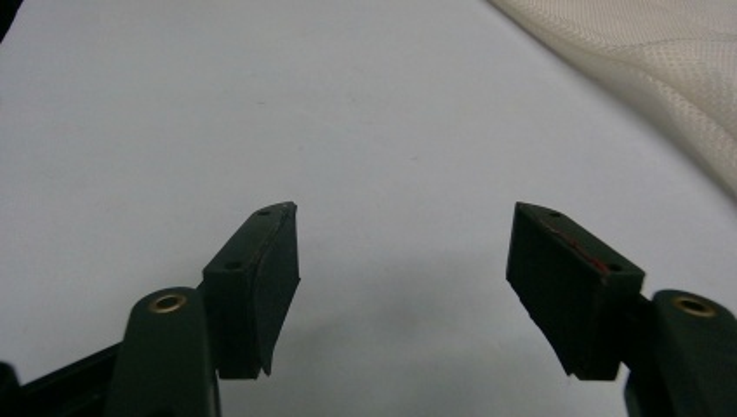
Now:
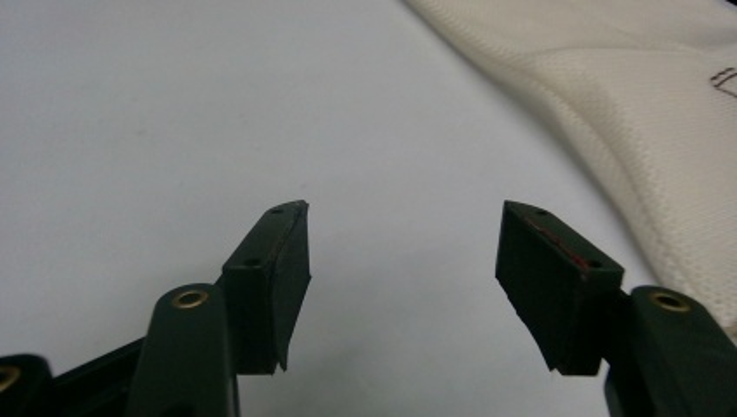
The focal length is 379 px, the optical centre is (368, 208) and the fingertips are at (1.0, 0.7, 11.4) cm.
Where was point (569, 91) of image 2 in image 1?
[683, 80]
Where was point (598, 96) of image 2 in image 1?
[719, 85]
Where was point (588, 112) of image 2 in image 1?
[706, 101]
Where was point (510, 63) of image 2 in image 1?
[610, 55]
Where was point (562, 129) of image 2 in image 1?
[673, 120]
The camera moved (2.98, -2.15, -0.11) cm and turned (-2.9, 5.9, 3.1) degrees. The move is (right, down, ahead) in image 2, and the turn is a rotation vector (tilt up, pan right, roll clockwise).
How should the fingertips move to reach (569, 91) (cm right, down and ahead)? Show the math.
Same point in image 1: (683, 80)
Lens distortion: small
With the camera's turn undone = (683, 80) rotated by (2.9, -5.9, -3.1) degrees = (620, 54)
Disparity in x = 620 - 569 = 51 px
Pixels from centre = 620 - 368 = 252 px
Depth = (focal length * move right - pixels from centre * move ahead) / disparity = (379 * 2.98 - 252 * (-0.11)) / 51 = (1129.42 - (-27.72)) / 51 = 1157.14 / 51 = 22.7 cm
Right of the camera = (x - centre x) * depth / focal length = (569 - 368) * 22.7 / 379 = 12.0 cm
Down from the camera = (y - centre y) * depth / focal length = (91 - 208) * 22.7 / 379 = -7.0 cm
From the fingertips = (right, down, depth) - fingertips = (12.0, -7.0, 22.7) - (1.0, 0.7, 11.4) = (11.0, -7.7, 11.3) cm
Would closing now pinch that exact spot? no
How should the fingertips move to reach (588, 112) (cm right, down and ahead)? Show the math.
Same point in image 1: (706, 101)
Lens distortion: small
With the camera's turn undone = (706, 101) rotated by (2.9, -5.9, -3.1) degrees = (640, 73)
Disparity in x = 640 - 588 = 52 px
Pixels from centre = 640 - 368 = 272 px
Depth = (focal length * move right - pixels from centre * move ahead) / disparity = (379 * 2.98 - 272 * (-0.11)) / 52 = (1129.42 - (-29.92)) / 52 = 1159.34 / 52 = 22.3 cm
Right of the camera ≈ 13.1 cm
Down from the camera ≈ -5.8 cm
From the fingertips = (right, down, depth) - fingertips = (13.1, -5.8, 22.3) - (1.0, 0.7, 11.4) = (12.1, -6.5, 10.9) cm
Would closing now pinch that exact spot? no
